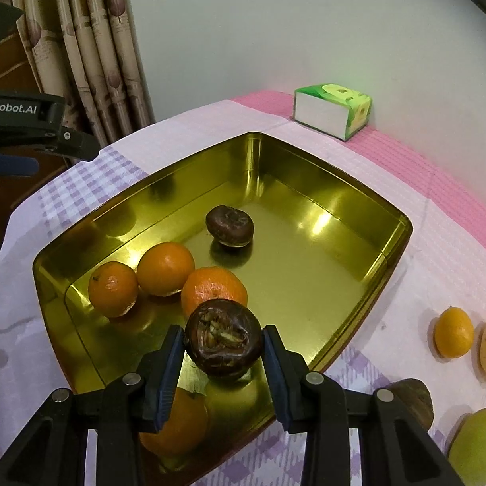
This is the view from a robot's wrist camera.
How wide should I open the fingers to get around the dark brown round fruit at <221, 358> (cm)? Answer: 3.7 centimetres.
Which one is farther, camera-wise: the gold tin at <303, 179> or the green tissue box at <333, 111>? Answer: The green tissue box.
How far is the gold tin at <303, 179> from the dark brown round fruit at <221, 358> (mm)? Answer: 183 millimetres.
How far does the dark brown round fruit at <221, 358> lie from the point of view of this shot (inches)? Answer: 3.9 inches.
